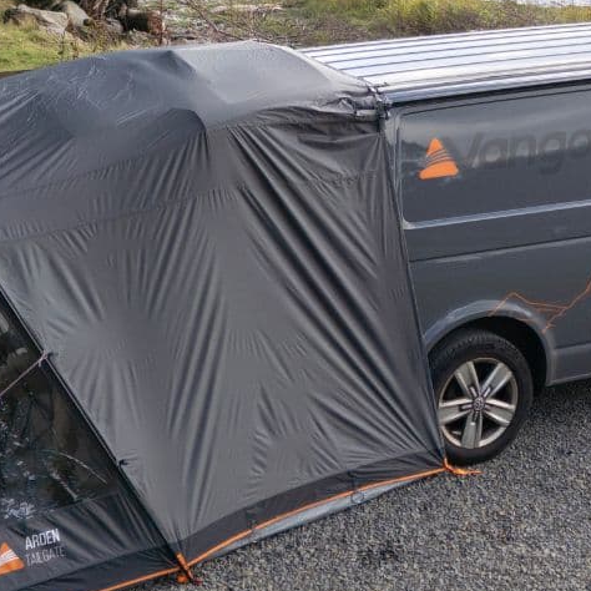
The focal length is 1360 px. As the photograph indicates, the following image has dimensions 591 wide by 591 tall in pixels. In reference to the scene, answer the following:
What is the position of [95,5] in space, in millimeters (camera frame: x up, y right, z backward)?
(5100, -3525, -23814)

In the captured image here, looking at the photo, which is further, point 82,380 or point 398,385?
point 398,385

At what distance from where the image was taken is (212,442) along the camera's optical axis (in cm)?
674

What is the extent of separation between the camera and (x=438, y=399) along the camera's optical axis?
25.0 feet

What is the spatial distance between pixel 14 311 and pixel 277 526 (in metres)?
1.84

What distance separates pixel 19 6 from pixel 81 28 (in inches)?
41.8

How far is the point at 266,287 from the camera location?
699 centimetres

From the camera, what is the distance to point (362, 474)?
24.1ft

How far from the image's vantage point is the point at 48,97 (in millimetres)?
7281

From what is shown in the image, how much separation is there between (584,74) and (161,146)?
2650 millimetres

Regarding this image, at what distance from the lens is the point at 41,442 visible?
6340 millimetres

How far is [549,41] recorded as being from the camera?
8.63m

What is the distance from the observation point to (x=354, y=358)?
23.9ft

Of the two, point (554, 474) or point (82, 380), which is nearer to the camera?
point (82, 380)

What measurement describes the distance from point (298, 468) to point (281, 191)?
4.73ft

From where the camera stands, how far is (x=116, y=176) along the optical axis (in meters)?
6.62

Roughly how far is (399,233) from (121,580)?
2397 millimetres

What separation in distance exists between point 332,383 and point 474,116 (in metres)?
1.71

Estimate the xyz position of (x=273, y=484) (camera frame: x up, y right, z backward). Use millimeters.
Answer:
(-972, -114, -6977)

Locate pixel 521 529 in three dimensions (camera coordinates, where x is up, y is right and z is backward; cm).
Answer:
(-123, 118, -719)
